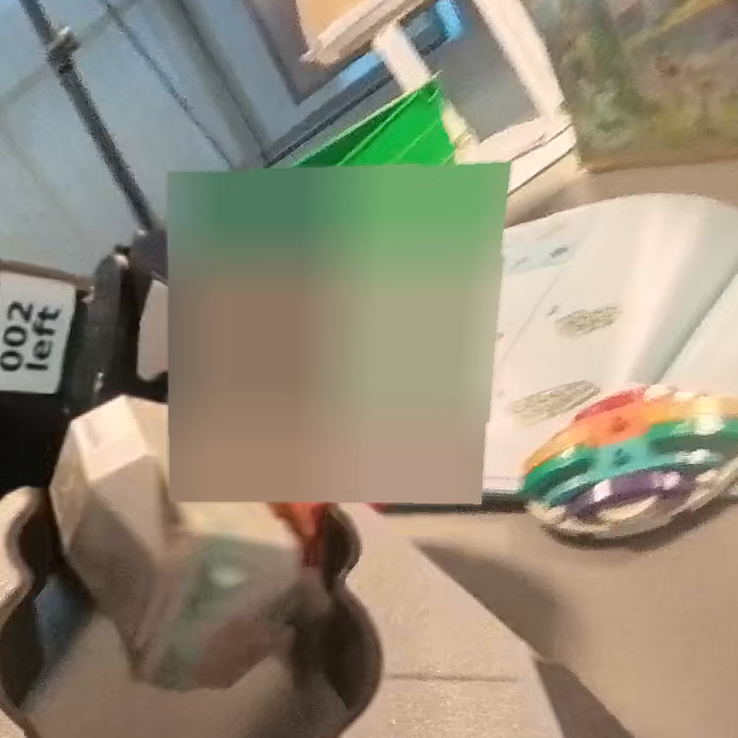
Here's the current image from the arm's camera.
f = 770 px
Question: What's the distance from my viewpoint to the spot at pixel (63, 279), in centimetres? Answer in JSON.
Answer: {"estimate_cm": 26}

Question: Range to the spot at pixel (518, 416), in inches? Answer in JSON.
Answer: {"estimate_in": 13}

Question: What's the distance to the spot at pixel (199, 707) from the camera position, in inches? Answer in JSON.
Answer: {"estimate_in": 10}

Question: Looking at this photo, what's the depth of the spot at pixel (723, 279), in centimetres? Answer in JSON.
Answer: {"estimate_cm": 36}

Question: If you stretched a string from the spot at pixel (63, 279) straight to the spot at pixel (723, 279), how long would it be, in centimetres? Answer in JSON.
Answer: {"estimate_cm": 25}

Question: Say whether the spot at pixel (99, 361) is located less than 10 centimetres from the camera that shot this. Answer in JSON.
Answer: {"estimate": false}

